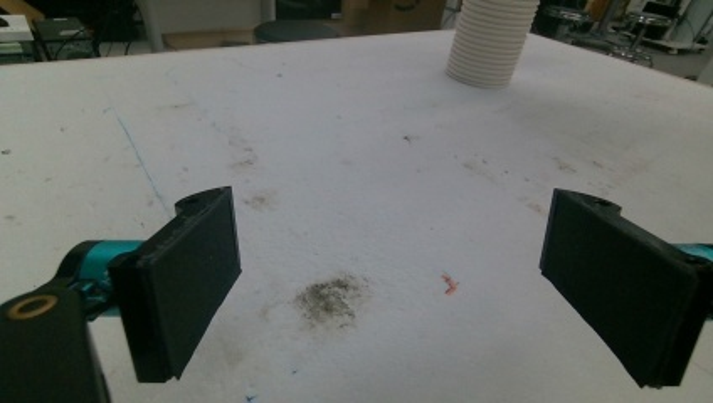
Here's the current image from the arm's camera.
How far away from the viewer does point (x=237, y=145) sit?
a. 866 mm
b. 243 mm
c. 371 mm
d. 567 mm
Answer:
b
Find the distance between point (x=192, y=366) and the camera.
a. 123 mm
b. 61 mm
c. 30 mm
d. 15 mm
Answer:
a
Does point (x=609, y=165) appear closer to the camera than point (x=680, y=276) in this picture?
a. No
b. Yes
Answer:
a
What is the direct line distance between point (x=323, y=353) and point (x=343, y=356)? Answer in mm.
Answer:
7 mm
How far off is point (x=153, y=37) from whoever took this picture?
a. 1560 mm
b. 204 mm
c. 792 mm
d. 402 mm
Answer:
a
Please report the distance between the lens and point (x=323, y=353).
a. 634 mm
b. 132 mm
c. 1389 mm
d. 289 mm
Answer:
b
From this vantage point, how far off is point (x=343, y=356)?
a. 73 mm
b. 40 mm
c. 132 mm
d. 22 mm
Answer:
c
